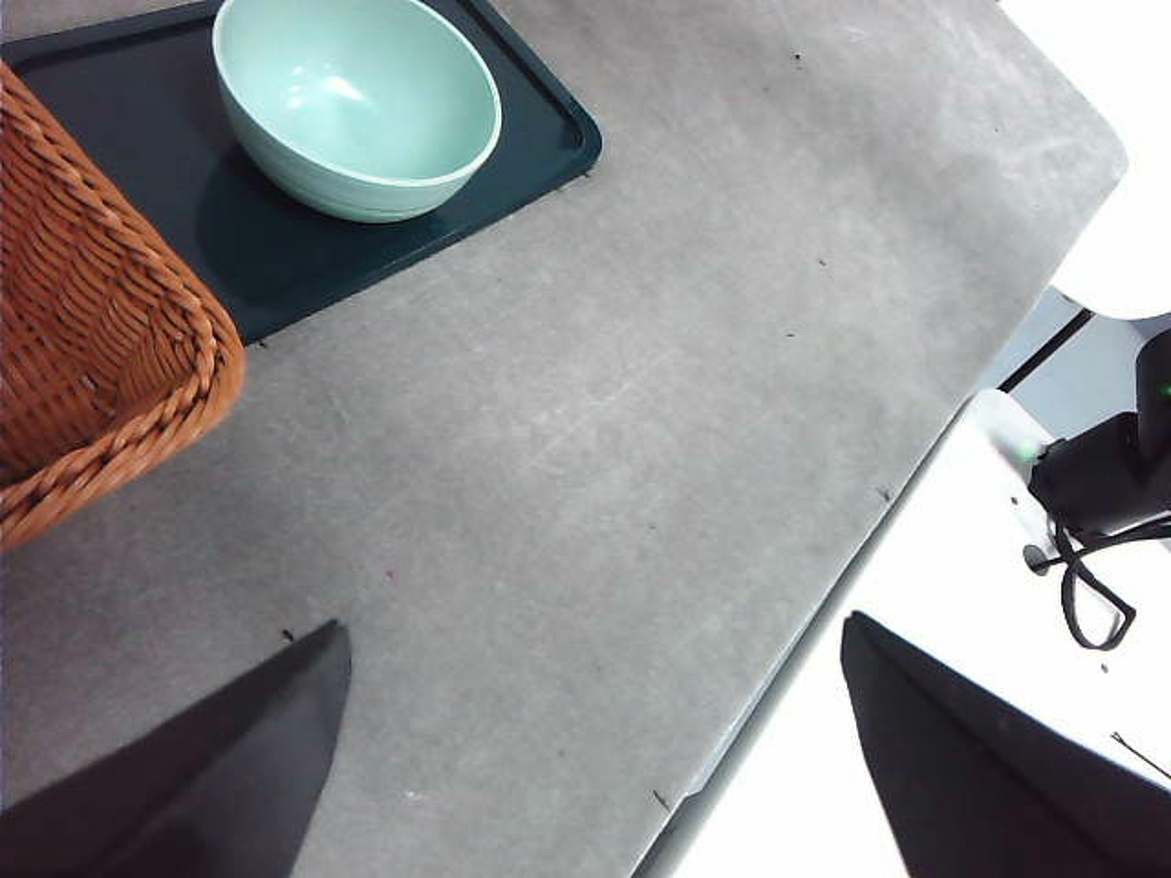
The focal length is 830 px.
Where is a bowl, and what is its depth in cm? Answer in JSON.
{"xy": [363, 101], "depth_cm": 41.7}
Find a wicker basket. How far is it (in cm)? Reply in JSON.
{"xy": [119, 348], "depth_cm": 29.1}
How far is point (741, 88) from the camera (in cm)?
57.9
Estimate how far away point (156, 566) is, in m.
0.295
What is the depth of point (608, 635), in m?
0.358
